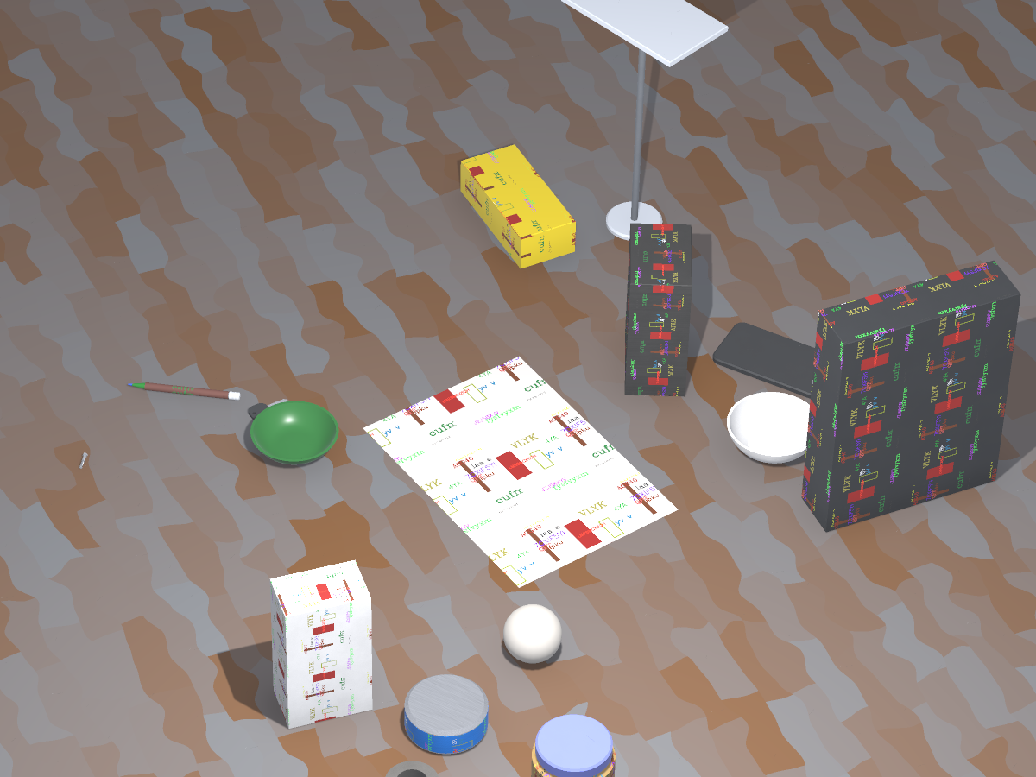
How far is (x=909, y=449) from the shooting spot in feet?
14.021

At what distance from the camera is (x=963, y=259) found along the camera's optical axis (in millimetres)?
4641

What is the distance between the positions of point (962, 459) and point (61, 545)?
38.11 inches

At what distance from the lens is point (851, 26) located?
4.962 m

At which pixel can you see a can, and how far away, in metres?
(445, 714), 4.054 metres

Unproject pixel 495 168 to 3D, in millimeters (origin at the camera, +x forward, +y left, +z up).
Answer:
(4673, 26, 255)

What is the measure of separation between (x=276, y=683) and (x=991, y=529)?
0.799m

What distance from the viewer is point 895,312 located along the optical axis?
4.160 meters

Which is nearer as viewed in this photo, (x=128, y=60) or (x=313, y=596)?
(x=313, y=596)

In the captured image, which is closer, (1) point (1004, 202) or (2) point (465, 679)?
(2) point (465, 679)

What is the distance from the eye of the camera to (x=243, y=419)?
442.1 centimetres

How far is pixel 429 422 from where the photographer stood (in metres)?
4.422

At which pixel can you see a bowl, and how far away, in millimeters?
(770,426), 4421 millimeters

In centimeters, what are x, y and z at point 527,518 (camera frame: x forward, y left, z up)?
(431.4, -1.0, -13.9)

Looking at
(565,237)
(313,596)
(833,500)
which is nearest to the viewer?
(313,596)

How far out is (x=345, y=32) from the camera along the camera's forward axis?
4.935 meters

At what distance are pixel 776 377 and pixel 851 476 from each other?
0.804 ft

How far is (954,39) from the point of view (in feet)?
16.229

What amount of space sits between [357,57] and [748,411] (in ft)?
2.580
